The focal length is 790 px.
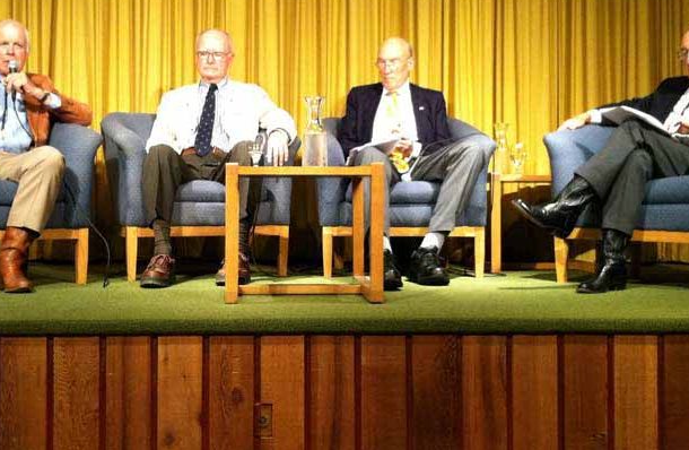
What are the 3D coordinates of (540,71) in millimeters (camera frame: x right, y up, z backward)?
(1120, 877, -4569)

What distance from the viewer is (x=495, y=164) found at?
4076 millimetres

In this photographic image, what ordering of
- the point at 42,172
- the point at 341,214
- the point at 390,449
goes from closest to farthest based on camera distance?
the point at 390,449
the point at 42,172
the point at 341,214

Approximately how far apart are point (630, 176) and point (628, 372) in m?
1.12

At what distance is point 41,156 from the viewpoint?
2986 millimetres

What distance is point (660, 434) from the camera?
2.22 metres

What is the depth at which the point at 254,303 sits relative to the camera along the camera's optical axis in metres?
2.49

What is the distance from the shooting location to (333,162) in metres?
3.43

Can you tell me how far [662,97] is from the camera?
3659mm

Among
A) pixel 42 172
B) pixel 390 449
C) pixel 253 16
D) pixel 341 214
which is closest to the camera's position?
pixel 390 449

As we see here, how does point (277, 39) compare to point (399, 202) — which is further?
point (277, 39)

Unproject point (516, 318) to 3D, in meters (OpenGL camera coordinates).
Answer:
(0.48, -0.26, -2.24)

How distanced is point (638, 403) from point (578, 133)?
164 centimetres

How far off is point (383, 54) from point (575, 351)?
2.05 m

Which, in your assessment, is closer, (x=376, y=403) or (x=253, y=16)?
(x=376, y=403)

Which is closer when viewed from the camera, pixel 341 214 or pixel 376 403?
pixel 376 403

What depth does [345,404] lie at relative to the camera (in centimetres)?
218

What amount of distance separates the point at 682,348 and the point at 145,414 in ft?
4.91

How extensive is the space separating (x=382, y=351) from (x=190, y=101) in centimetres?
191

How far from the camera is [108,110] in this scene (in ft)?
14.1

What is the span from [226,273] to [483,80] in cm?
251

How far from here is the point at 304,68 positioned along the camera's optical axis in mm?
4397

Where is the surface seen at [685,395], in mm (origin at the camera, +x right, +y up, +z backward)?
(940, -469, -2246)
